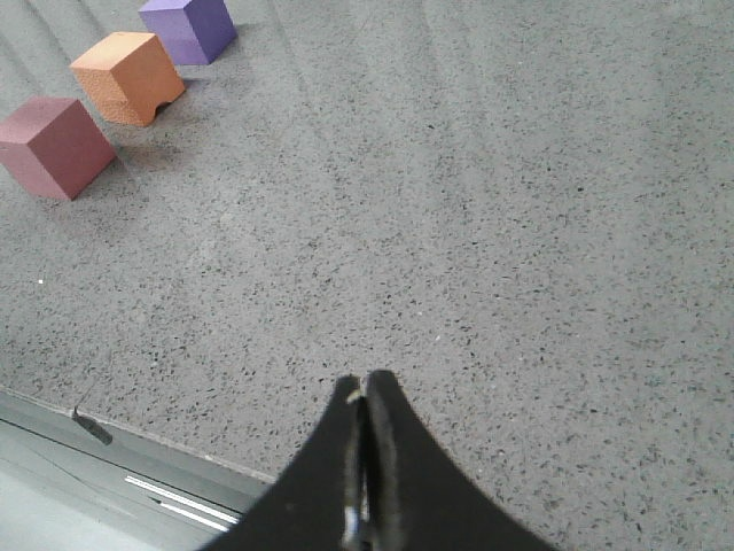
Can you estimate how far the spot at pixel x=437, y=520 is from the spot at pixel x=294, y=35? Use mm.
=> ~587 mm
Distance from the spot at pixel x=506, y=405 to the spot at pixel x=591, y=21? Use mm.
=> ~353 mm
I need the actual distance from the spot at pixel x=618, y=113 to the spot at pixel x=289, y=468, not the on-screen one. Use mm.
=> ~373 mm
